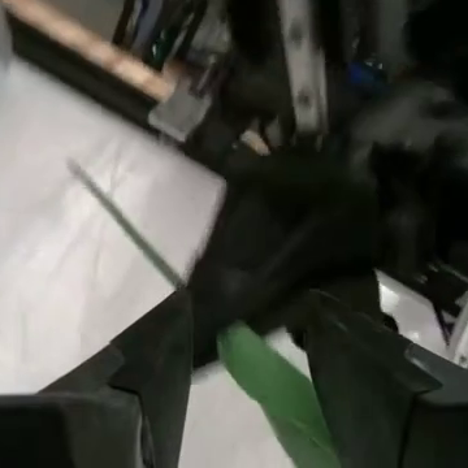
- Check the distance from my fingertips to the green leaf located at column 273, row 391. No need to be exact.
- 0.02 meters
